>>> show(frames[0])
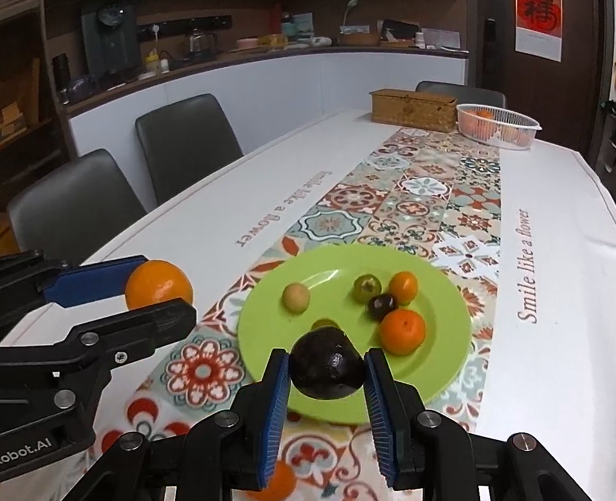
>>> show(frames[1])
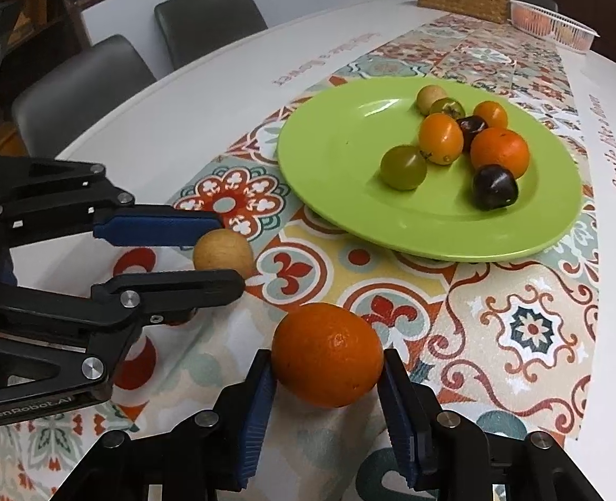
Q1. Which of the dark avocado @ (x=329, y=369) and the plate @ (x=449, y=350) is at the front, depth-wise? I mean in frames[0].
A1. The dark avocado

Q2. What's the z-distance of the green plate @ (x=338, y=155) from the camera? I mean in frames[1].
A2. 21.9 centimeters

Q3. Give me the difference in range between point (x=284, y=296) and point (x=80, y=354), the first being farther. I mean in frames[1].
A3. 8.8 centimeters

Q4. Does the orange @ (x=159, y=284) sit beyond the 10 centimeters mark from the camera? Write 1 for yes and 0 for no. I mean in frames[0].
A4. 1

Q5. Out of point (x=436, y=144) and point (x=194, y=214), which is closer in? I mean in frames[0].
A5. Point (x=194, y=214)

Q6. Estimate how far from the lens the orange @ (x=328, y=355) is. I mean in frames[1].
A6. 9.1 centimeters

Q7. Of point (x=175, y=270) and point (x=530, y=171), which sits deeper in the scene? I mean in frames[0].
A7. Point (x=530, y=171)

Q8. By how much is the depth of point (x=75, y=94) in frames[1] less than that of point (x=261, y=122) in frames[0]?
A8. 90.8 centimeters

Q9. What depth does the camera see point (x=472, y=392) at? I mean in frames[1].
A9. 11.7 centimeters

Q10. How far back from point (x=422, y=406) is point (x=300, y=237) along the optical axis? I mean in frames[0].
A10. 36.6 centimeters

